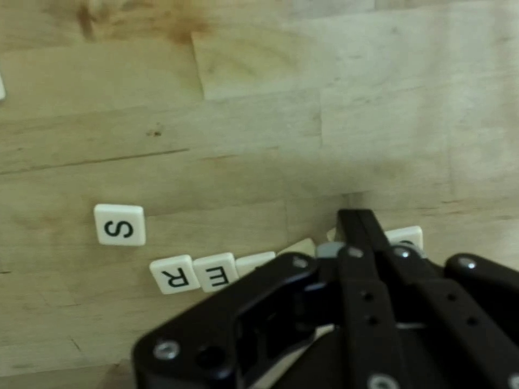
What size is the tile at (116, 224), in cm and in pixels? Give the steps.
Actual span ≈ 2.0 cm
Edge pixels: (95, 224), (144, 224)
Apparent span = 144 - 95 = 49 px
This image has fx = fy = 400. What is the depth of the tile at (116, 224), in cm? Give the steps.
Distance = focal length × actual span / apparent span = 400 × 2.0 / 49 = 16.3 cm
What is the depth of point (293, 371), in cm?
8.3
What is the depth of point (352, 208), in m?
0.17
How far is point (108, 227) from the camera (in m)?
0.16
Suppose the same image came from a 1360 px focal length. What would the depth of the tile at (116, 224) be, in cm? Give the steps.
Distance = focal length × actual span / apparent span = 1360 × 2.0 / 49 = 55.5 cm
